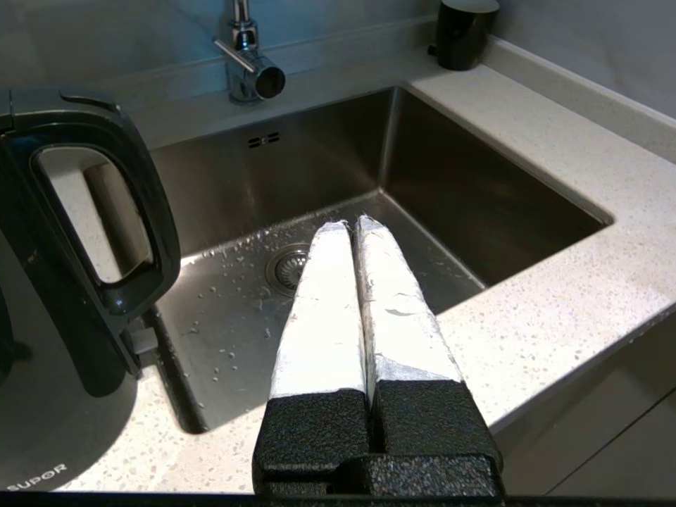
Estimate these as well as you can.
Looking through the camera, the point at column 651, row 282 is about 47cm away.
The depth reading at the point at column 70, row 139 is 21cm.
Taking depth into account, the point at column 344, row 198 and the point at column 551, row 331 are 50cm apart.
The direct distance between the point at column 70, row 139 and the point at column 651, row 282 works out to 51cm.
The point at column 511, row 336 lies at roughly 40cm from the camera.
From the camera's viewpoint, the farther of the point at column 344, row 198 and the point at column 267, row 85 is the point at column 344, row 198.
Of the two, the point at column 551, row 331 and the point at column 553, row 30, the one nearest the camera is the point at column 551, row 331.
